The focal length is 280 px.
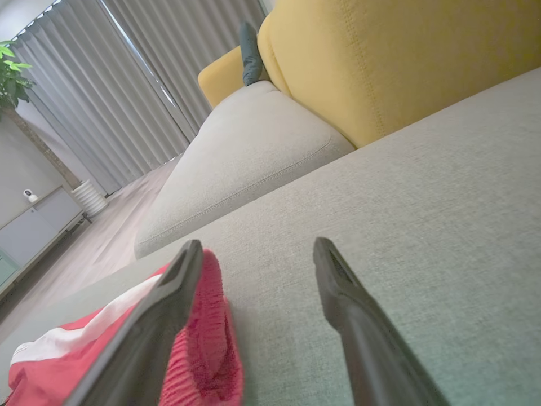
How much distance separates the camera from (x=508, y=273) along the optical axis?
14.7 cm

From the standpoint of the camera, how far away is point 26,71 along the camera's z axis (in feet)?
10.336

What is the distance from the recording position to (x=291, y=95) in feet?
4.627

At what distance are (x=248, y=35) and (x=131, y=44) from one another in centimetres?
188.6

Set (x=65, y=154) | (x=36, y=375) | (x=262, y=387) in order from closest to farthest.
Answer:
(x=262, y=387), (x=36, y=375), (x=65, y=154)

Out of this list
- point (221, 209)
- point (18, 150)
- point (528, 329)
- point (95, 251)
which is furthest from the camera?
point (18, 150)

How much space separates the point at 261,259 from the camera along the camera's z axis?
250 mm

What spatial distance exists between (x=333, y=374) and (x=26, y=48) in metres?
4.572

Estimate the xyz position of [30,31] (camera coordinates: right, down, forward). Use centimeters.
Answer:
(-275.5, -197.7, 306.2)

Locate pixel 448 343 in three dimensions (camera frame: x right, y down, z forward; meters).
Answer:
(0.086, 0.068, 0.132)

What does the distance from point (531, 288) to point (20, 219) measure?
2988 mm

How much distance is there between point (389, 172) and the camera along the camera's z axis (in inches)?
11.00

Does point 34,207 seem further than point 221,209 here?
Yes

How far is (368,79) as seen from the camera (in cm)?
46.7

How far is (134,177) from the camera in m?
3.861

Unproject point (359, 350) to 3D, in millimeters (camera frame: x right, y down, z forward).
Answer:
(21, 35, 65)

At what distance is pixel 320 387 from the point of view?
0.456ft

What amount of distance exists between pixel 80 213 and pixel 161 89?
1.759 meters

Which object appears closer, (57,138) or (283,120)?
(283,120)

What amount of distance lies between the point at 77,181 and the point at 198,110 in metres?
1.685

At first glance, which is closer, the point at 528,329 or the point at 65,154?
the point at 528,329

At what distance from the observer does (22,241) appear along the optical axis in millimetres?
2082

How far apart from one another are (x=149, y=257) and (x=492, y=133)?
431 mm
